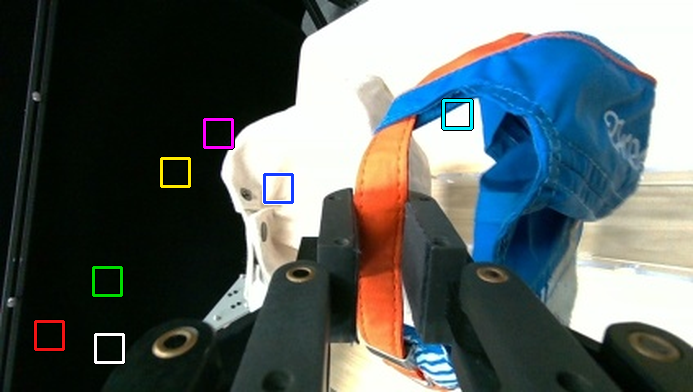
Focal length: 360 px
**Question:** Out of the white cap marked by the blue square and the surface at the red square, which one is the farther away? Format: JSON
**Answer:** {"estimate": "surface at the red square"}

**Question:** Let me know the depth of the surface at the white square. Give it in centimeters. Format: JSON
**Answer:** {"estimate_cm": 106.9}

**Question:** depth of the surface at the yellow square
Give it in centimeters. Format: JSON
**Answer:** {"estimate_cm": 119.5}

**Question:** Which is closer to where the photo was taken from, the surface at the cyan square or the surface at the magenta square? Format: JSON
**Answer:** {"estimate": "surface at the cyan square"}

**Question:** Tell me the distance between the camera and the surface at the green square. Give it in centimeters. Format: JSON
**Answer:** {"estimate_cm": 106.6}

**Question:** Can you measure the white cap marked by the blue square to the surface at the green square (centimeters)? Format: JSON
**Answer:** {"estimate_cm": 110.0}

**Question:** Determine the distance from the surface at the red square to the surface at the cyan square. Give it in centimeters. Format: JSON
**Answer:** {"estimate_cm": 120.9}

